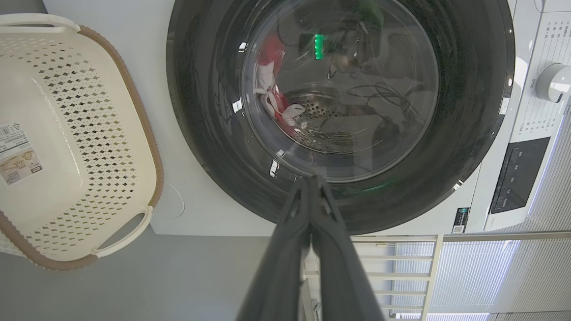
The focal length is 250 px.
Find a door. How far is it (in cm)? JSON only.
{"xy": [205, 89], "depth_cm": 32.9}
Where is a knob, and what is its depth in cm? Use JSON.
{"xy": [556, 82], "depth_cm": 32.1}
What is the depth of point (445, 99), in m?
0.329
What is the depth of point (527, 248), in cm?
118.2
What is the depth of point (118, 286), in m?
0.444
